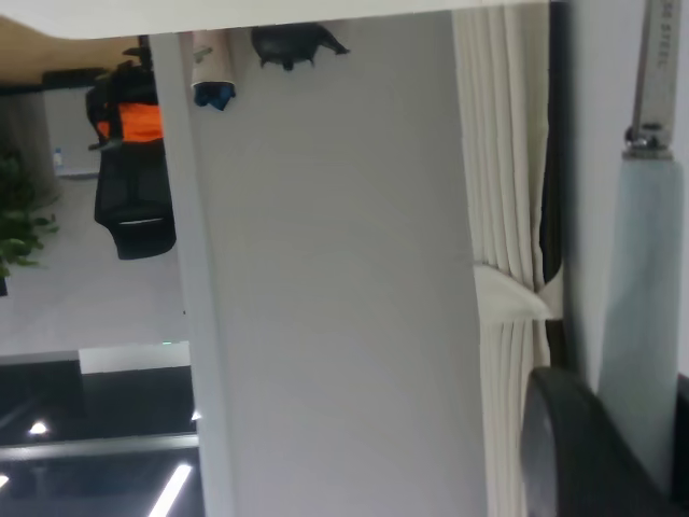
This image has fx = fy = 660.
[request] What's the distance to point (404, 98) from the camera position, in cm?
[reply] 137.3 cm
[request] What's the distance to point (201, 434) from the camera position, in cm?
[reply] 157.1 cm
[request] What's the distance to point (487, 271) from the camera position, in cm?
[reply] 122.7 cm
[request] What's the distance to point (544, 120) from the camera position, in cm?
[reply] 108.7 cm
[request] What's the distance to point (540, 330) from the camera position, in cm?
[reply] 119.7 cm
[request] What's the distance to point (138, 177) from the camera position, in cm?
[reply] 304.7 cm
